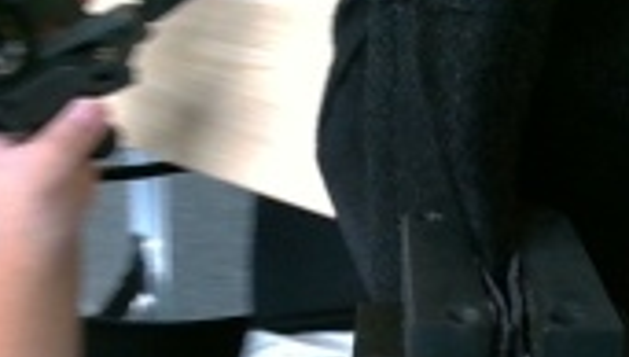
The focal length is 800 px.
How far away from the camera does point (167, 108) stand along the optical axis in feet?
1.748

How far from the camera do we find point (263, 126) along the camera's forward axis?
47.3 cm

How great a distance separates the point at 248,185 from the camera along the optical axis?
494mm

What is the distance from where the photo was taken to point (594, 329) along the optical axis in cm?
7.2

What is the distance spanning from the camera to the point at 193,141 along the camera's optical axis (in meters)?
0.523

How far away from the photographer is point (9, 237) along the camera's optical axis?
0.435m

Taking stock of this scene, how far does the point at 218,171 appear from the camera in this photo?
0.512 m

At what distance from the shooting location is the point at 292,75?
1.472ft

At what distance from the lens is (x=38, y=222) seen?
42.7 cm

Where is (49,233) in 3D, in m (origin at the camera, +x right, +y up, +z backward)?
(-0.136, -0.029, -0.435)
